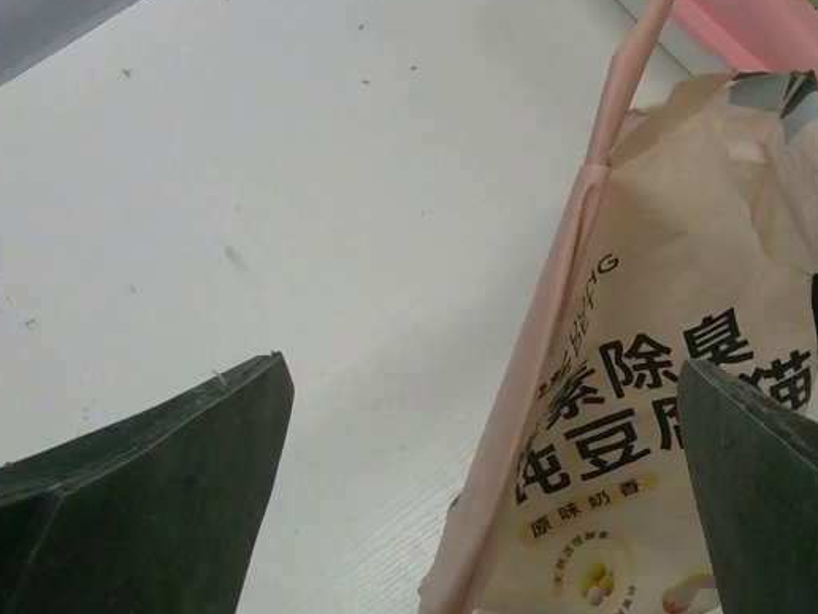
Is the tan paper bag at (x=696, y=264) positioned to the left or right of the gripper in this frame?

right

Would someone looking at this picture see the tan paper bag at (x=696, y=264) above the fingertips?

yes

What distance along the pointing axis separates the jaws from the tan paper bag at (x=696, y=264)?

5.6 cm

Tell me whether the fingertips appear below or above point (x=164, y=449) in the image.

above

